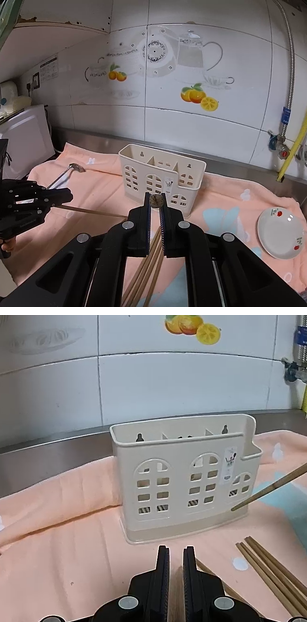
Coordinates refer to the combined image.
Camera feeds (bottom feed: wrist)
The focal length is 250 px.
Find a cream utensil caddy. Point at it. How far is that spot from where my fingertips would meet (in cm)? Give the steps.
Where the fingertips would meet: pixel (176, 555), depth ≈ 13.1 cm
Cream utensil caddy: pixel (186, 481), depth ≈ 28.7 cm
Forward = object depth − fingertip depth = 28.7 − 13.1 = 15.6 cm
Right of the fingertips ≈ 1.2 cm
Down from the fingertips ≈ -4.5 cm
Distance = √(forward² + right² + down²) = √(15.6² + 1.2² + (-4.5)²) = 16.3 cm
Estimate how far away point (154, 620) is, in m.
0.073
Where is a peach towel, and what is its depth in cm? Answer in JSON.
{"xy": [61, 553], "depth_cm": 28.9}
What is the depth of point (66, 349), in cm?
27.3
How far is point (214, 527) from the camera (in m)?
0.348
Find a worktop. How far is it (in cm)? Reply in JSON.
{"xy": [4, 468], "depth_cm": 29.3}
